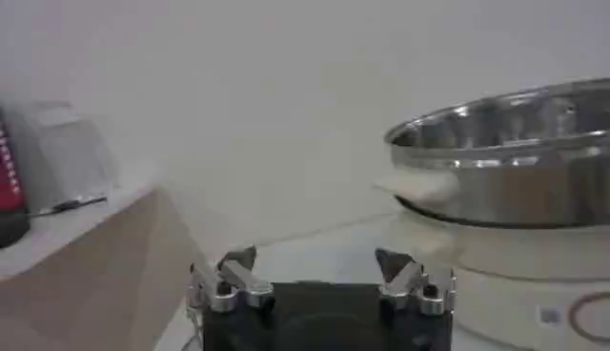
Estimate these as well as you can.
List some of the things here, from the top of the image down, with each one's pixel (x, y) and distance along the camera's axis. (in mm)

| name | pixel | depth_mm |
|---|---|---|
| stainless steel steamer pot | [538, 157] | 247 |
| white electric cooking pot | [537, 289] | 296 |

